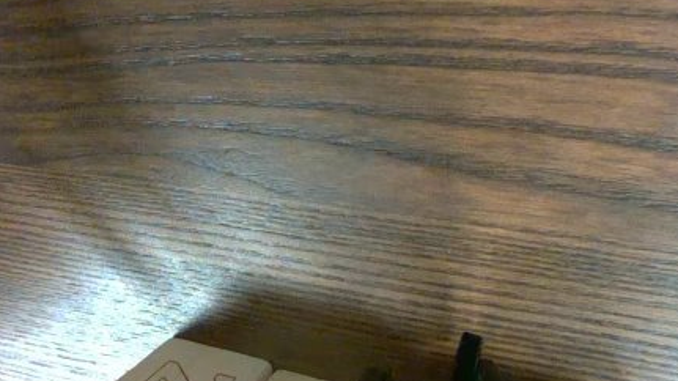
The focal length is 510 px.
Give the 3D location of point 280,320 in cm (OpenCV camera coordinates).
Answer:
(-1.4, 3.1, 12.4)

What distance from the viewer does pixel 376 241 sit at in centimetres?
10.9

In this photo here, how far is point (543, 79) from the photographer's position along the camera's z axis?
0.292 ft

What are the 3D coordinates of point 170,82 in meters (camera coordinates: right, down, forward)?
(-0.037, -0.024, 0.119)

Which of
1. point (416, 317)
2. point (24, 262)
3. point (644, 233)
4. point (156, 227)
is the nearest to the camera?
point (644, 233)

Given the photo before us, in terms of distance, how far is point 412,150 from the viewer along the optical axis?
0.101 m

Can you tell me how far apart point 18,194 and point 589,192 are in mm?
142

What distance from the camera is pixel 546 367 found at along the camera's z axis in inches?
4.02

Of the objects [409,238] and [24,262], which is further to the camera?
[24,262]

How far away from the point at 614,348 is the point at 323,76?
0.080 m

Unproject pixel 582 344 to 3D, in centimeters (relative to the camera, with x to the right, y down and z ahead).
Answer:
(5.0, 3.1, 9.8)

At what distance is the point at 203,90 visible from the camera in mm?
116

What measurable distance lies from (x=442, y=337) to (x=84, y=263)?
0.319ft

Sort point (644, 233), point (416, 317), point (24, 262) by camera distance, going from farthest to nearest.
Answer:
point (24, 262) → point (416, 317) → point (644, 233)

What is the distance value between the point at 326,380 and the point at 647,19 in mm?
102

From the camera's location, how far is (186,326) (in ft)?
0.446

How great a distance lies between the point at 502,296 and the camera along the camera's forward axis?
4.00 inches

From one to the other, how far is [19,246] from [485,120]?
0.433 feet

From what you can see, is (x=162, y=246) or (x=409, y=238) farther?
(x=162, y=246)

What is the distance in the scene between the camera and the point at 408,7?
0.096 m

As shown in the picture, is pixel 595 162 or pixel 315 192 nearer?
pixel 595 162

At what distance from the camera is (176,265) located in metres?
0.132
